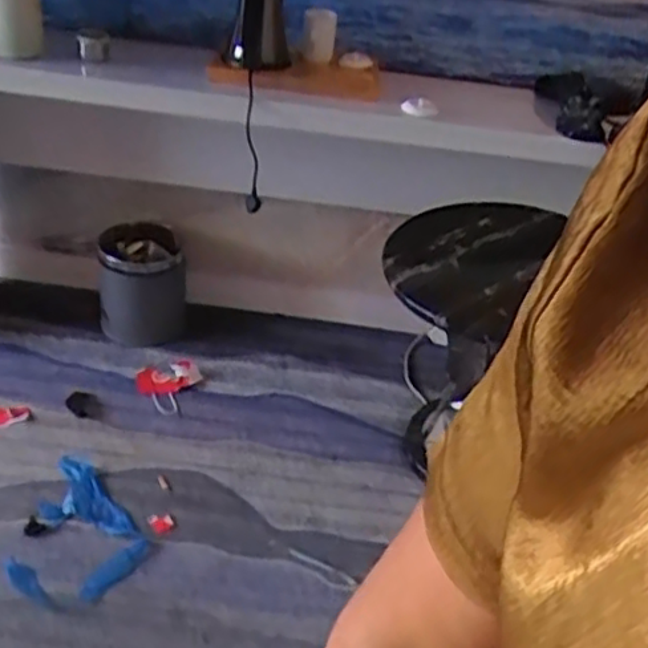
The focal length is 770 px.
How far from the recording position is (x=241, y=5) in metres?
1.694

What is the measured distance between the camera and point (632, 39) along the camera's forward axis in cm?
182.7

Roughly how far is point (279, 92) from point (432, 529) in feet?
4.260

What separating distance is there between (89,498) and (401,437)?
75.6 cm

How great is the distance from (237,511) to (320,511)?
179 millimetres

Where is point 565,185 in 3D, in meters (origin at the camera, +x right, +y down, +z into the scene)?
(0.550, -0.317, 1.766)

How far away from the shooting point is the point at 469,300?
4.693 feet

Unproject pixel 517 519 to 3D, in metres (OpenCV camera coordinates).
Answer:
(0.069, 0.070, 0.276)

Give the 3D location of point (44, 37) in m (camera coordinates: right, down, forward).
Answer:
(-0.599, -0.613, 1.617)

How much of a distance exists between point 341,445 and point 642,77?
3.697 ft

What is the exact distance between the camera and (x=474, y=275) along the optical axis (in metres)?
1.528

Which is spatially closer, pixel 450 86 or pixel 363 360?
pixel 450 86

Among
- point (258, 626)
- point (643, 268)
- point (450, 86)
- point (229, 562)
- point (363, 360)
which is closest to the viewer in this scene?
point (643, 268)

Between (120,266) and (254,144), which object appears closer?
(254,144)

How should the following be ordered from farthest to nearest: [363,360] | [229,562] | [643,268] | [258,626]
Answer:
[363,360]
[229,562]
[258,626]
[643,268]

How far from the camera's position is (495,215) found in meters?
1.707

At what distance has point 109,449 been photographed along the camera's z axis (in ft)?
5.766

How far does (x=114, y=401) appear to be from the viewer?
6.105 ft

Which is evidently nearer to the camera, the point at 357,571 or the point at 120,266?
the point at 357,571

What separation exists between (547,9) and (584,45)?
0.402 ft

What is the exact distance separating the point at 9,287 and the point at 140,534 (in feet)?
3.203

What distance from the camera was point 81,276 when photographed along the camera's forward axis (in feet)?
7.331

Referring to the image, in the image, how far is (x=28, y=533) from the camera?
1.484 meters
